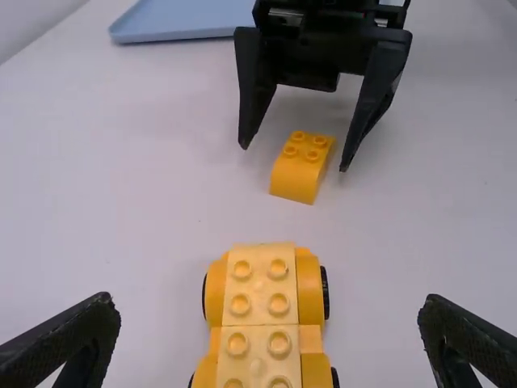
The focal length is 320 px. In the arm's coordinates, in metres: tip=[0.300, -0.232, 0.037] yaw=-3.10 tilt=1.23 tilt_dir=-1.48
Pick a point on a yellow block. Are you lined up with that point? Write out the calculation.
Yellow block: pixel (259, 356)
Where the gripper would land if lowered vertically: (281, 350)
Gap right in the picture ≈ -0.009 m
Gap up in the picture ≈ -0.001 m
Picture right, in the arm's axes = (cos(yaw), sin(yaw)) = (cos(-3.10), sin(-3.10)) = (-0.999, -0.042)
Picture up, in the arm's axes = (-sin(yaw), cos(yaw)) = (0.042, -0.999)
Move = gap right · picture right + gap up · picture up = -0.009 · (-0.999, -0.042) + (-0.001) · (0.042, -0.999) = (0.009, 0.001) m
New position = tip + move = (0.300, -0.232) + (0.009, 0.001) = (0.309, -0.231) m
Length of the move = √(0.009² + 0.001²) = 0.009 m
Lined up (within 0.02 m)? 0.009 < 0.02, so yes
